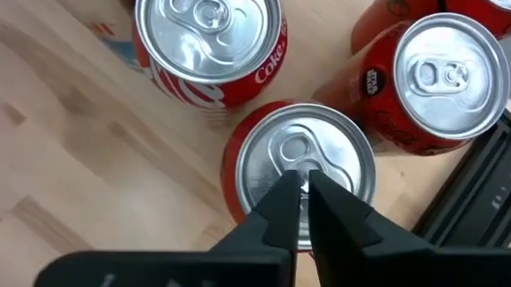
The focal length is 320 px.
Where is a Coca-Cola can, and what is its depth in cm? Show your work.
Location: (421, 86)
Endpoints: (372, 138), (488, 30)
Apparent size = √((488 - 372)² + (138 - 30)²) = 158 px
Actual size ≈ 6.7 cm
Distance = focal length · actual size / apparent size = 320 · 6.7 / 158 = 13.6 cm
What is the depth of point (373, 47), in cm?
14.0
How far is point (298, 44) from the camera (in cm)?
29.3
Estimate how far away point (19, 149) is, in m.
0.253
